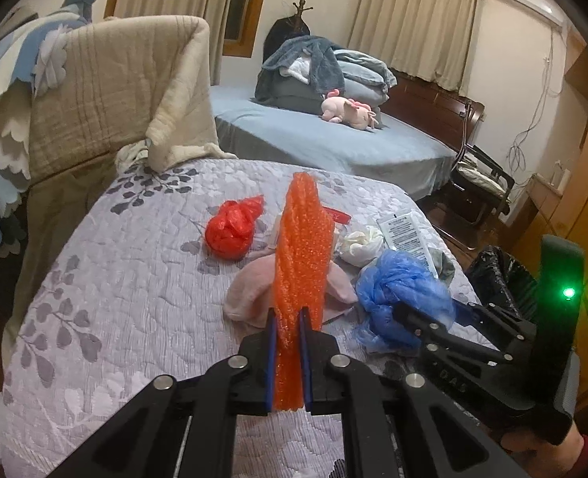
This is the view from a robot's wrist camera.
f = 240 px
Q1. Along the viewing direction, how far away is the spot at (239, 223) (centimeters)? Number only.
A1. 23.8

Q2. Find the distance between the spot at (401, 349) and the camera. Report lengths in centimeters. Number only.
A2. 19.0

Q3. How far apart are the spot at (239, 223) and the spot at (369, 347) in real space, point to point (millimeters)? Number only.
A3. 171

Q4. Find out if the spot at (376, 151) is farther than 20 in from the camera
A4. Yep.

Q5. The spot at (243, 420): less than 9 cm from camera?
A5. Nope.

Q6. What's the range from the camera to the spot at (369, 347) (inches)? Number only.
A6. 7.6

